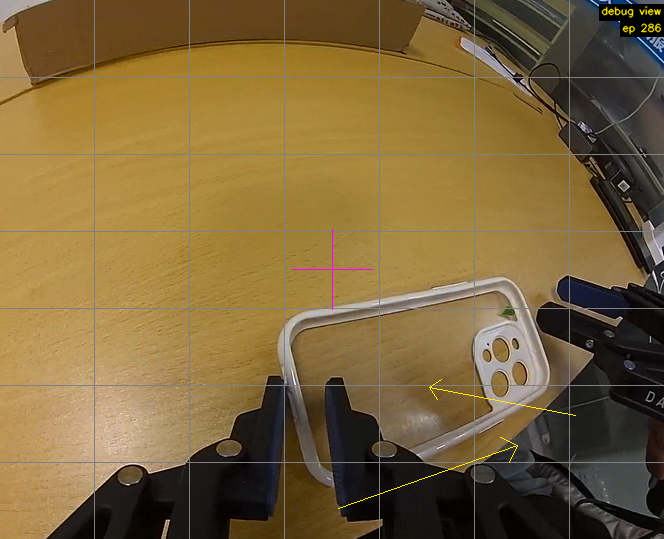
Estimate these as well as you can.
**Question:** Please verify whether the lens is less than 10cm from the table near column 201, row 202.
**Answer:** no

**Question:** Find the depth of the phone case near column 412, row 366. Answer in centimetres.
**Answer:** Its depth is about 14.1cm.

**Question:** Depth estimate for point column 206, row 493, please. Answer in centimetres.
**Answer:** Roughly 5.4cm from the viewpoint.

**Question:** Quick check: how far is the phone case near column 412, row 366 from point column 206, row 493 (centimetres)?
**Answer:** Roughly 10.9cm.

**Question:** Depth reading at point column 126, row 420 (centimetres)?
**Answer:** 9.6cm or so.

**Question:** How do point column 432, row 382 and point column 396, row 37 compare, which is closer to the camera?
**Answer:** Point column 432, row 382 is closer.

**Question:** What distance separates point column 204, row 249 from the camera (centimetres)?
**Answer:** Roughly 14.1cm from the viewpoint.

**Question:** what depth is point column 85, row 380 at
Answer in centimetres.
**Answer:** 9.7cm.

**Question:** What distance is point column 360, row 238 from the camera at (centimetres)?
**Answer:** 17.0cm.

